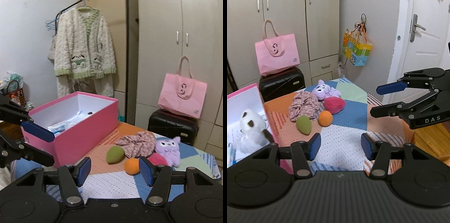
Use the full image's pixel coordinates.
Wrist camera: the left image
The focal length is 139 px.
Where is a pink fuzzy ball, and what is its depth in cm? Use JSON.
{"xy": [157, 159], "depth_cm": 32.3}
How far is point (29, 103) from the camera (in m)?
1.170
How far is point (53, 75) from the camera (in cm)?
149.8
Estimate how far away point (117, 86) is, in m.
1.379
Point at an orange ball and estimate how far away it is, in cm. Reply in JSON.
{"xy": [131, 166], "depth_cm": 32.4}
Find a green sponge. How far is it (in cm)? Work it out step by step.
Pixel: (114, 154)
Endpoints: (107, 163), (122, 148)
Size in the image = √((122 − 107)² + (163 − 148)²) = 21 px
True size ≈ 5.6 cm
Depth = focal length × true size / size in the image = 139 × 5.6 / 21 = 37.1 cm
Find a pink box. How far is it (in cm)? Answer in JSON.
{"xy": [83, 137], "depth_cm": 36.7}
